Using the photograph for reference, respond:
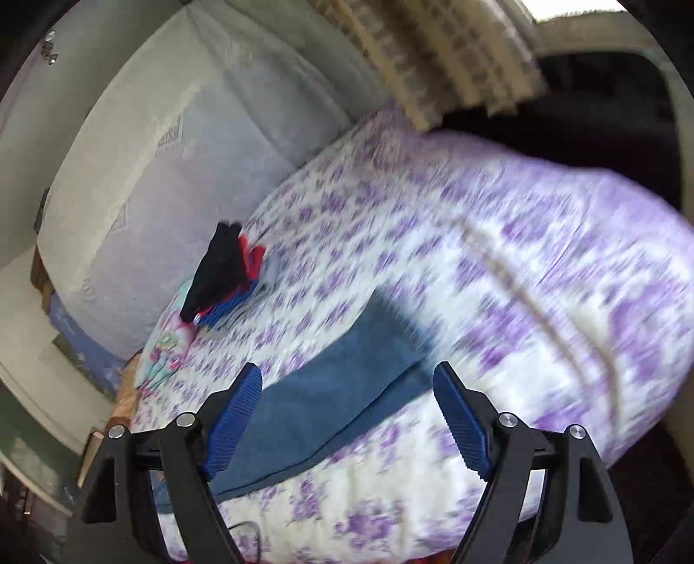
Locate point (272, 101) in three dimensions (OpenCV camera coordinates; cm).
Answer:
(-25.3, -63.9, 68.1)

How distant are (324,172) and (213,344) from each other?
1.964 ft

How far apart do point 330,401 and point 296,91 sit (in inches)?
35.34

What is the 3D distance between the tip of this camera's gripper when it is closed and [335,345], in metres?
0.184

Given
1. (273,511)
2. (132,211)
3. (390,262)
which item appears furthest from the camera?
(132,211)

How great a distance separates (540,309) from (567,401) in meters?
0.081

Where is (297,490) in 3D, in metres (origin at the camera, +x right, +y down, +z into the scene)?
(-0.051, 0.191, 0.209)

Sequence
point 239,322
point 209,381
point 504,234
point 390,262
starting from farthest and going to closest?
point 239,322
point 209,381
point 390,262
point 504,234

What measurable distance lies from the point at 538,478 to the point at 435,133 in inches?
25.97

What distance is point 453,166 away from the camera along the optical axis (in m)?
0.466

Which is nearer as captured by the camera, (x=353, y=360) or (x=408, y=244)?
(x=353, y=360)

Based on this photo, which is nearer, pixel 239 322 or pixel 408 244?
pixel 408 244

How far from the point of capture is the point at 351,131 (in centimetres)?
76.4

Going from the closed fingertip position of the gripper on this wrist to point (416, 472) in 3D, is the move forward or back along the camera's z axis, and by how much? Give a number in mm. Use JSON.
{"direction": "forward", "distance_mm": 31}

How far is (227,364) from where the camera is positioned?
516 millimetres

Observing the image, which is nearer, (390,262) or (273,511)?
(273,511)

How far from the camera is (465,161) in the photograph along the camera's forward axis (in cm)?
44.9

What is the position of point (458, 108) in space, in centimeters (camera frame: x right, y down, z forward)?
(24.8, -42.2, 45.7)

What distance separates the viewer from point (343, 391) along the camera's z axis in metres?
0.247

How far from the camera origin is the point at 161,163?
2.455ft

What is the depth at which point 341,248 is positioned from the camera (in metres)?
0.546

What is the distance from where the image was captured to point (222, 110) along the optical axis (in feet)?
2.213

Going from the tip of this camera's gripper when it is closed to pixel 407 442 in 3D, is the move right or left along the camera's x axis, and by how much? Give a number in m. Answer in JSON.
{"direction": "right", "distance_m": 0.044}

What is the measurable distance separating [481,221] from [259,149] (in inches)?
29.99

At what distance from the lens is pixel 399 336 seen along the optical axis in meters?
0.235

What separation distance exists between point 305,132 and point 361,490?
92.0 centimetres

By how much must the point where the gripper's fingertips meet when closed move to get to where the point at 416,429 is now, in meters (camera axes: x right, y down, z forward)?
(0.052, 0.068, 0.056)
